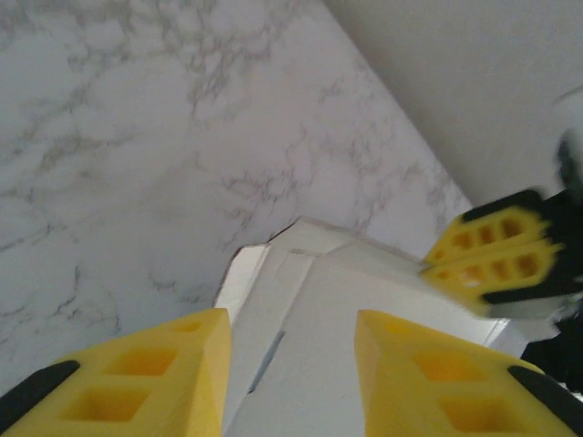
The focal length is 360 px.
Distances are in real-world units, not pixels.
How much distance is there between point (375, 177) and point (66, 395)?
441 millimetres

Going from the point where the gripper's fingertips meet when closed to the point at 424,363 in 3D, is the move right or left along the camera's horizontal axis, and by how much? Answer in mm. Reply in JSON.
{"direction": "right", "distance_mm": 26}

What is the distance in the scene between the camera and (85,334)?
0.193m

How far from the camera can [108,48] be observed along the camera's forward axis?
270 millimetres

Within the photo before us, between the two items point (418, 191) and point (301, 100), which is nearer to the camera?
point (301, 100)

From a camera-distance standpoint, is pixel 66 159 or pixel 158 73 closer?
pixel 66 159

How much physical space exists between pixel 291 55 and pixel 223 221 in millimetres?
265

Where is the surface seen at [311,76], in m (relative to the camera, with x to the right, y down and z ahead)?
(0.026, -0.179, 0.451)

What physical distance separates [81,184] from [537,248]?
0.825ft

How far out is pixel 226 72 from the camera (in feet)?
1.144

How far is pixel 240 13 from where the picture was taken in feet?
1.312

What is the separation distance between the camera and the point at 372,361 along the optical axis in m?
0.079

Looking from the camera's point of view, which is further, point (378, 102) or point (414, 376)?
point (378, 102)

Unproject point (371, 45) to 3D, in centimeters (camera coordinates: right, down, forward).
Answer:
(13.9, -29.5, 60.8)

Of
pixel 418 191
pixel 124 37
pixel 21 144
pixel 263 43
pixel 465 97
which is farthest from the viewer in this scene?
pixel 465 97

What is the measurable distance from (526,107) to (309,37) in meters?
0.379

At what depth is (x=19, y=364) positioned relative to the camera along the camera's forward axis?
0.562 feet

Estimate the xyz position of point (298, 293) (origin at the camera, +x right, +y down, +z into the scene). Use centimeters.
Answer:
(0.4, 4.0, 18.7)

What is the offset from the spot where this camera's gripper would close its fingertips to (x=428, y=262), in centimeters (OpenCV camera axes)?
(7.5, -0.5, 10.0)

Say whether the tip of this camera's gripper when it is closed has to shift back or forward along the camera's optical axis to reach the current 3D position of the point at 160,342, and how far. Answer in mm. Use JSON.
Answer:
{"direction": "back", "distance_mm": 23}

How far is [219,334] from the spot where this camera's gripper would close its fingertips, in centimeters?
2.1

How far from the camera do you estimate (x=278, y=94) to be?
391mm

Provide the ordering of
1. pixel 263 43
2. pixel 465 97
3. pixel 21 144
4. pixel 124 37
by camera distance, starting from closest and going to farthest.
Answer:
pixel 21 144, pixel 124 37, pixel 263 43, pixel 465 97

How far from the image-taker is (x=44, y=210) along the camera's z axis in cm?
20.2

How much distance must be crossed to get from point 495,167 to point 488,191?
0.175ft

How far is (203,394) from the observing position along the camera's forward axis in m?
0.071

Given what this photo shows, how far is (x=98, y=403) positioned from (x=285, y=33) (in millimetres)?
473
